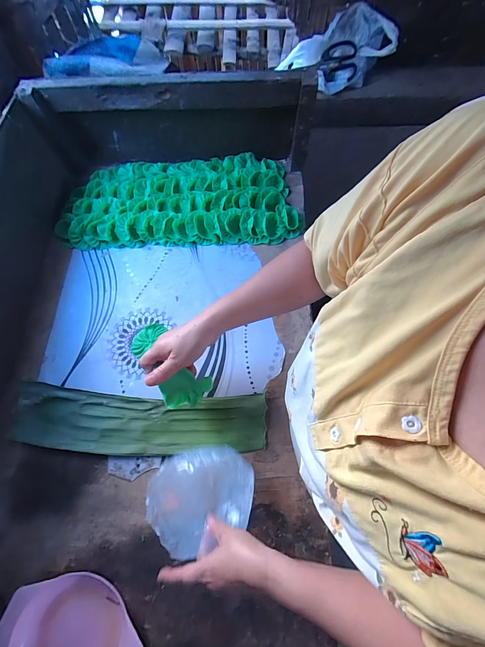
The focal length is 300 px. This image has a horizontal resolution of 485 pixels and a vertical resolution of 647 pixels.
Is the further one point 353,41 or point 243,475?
point 353,41

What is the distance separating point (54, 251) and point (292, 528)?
658mm

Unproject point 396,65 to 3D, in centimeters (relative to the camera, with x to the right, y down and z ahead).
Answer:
(32.9, -55.3, 64.5)

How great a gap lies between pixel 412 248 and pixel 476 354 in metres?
0.082

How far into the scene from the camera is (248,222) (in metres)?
0.611

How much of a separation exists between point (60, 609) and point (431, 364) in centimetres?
56.6

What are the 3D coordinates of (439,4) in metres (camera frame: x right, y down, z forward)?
(0.357, -0.579, 0.546)

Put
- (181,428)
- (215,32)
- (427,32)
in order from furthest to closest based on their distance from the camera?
(215,32)
(427,32)
(181,428)

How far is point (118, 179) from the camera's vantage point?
0.673 m

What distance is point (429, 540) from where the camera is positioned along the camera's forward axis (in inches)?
8.00

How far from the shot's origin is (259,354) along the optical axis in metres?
0.542

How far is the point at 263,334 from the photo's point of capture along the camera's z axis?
0.552m

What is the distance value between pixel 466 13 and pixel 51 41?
834 mm

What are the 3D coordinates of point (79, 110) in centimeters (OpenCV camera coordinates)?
(-32.0, -41.8, 59.0)

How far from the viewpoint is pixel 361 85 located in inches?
25.00

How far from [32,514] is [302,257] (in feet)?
1.809

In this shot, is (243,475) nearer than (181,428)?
Yes

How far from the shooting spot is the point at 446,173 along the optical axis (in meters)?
0.195

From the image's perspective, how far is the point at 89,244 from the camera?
0.628 meters

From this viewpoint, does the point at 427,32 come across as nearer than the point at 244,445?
No

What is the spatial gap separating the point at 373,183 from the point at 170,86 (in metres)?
0.486

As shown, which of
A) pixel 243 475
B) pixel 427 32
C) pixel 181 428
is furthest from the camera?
pixel 427 32

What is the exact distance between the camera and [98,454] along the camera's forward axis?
1.570 feet
